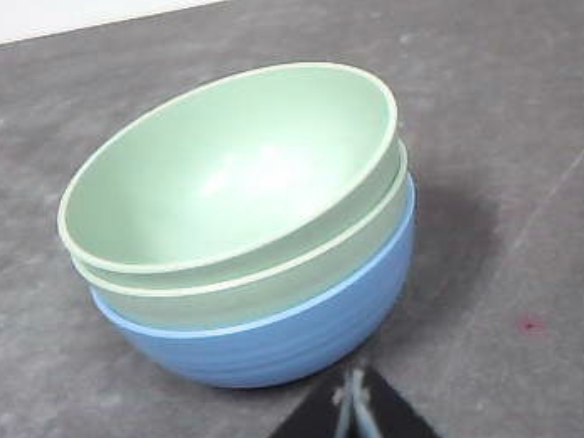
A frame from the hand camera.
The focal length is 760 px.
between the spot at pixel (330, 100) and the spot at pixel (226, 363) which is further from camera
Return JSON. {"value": "spot at pixel (330, 100)"}
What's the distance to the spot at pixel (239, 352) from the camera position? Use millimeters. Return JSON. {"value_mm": 266}
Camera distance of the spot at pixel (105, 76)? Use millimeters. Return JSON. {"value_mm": 693}
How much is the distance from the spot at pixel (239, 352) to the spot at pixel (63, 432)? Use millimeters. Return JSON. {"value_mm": 103}
